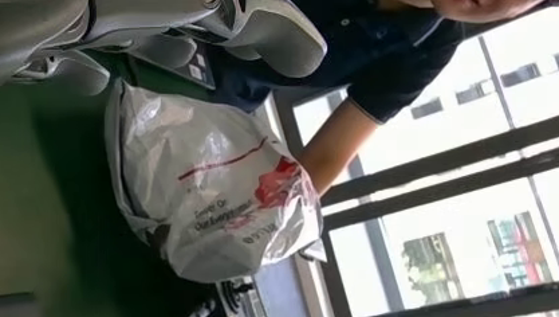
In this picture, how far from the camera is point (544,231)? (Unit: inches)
111.0 in
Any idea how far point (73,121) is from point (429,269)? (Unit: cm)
275.3 cm
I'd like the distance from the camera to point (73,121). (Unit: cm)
48.3 cm
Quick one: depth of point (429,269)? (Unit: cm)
301.5 cm
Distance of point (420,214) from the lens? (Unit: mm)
3085 mm
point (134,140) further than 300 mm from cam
Yes
